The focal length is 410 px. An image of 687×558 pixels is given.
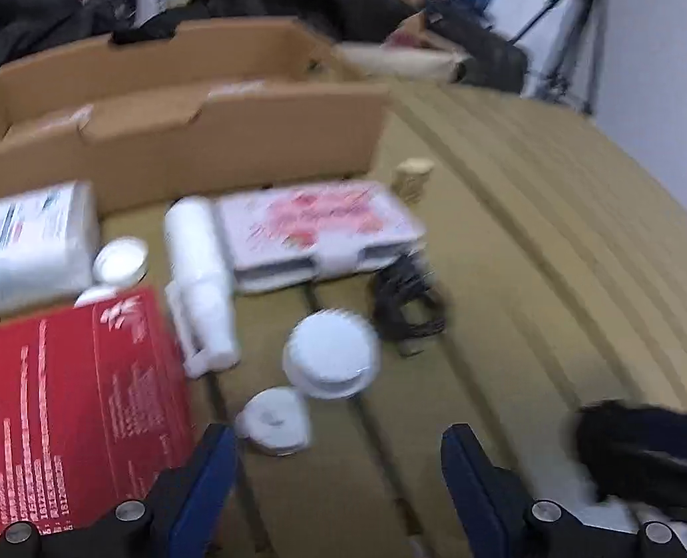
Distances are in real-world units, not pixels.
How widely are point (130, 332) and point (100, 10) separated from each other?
518 mm

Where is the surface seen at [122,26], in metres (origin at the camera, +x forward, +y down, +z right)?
(0.415, -0.349, -0.289)

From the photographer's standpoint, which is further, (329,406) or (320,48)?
(320,48)

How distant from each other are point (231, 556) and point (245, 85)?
40.4 centimetres

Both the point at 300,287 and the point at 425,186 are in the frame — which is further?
the point at 425,186

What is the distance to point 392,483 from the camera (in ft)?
0.493

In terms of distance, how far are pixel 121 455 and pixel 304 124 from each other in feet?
0.713

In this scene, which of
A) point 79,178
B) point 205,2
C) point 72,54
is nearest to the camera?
point 79,178

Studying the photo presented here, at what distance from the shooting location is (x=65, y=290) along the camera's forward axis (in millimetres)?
165

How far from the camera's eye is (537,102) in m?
0.579

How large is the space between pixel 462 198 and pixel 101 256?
25.1cm

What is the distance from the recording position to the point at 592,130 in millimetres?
570

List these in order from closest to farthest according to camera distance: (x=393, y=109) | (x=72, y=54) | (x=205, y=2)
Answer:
(x=72, y=54), (x=393, y=109), (x=205, y=2)

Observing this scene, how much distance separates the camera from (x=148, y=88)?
350mm

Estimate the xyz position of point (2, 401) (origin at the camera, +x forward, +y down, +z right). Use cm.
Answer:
(10.4, 3.9, -12.2)

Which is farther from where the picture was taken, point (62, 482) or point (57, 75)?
point (57, 75)

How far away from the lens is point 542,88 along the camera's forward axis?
107.0cm

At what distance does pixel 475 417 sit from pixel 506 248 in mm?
140

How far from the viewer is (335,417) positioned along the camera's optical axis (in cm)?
16.7

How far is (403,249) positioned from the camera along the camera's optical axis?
222 mm

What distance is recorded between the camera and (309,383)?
16.8 cm

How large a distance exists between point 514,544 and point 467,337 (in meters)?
0.155

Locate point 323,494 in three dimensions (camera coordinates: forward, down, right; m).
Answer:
(0.143, 0.083, -0.007)
